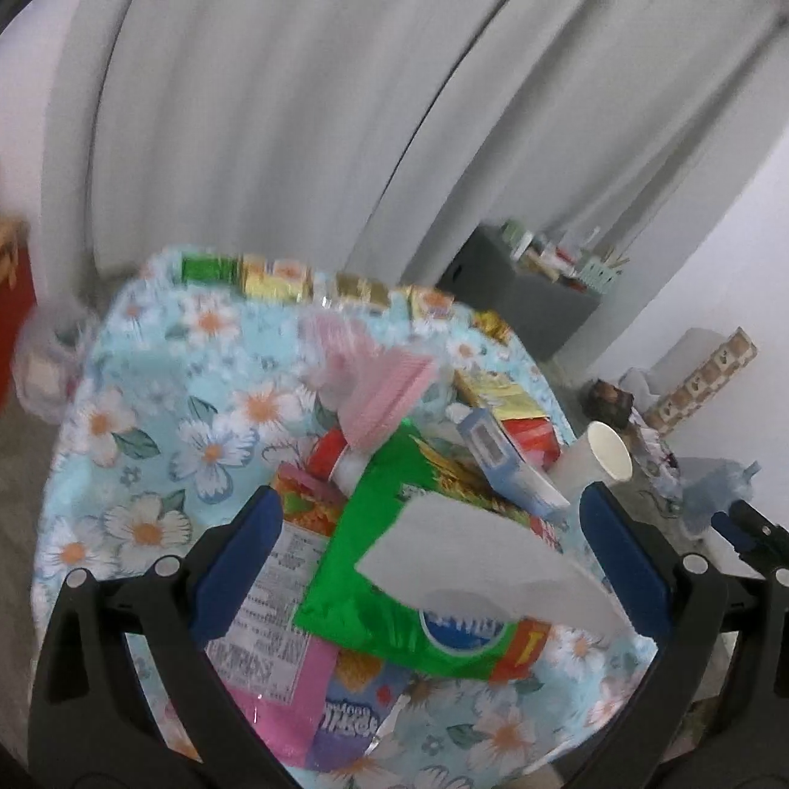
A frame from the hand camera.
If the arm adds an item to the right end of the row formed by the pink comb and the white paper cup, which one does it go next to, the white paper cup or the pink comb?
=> the white paper cup
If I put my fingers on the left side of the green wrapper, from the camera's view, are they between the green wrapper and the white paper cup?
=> no
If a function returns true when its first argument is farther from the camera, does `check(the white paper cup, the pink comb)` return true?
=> yes
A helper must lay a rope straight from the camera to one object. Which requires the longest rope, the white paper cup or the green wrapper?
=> the white paper cup
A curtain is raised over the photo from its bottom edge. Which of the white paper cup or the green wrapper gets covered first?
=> the green wrapper
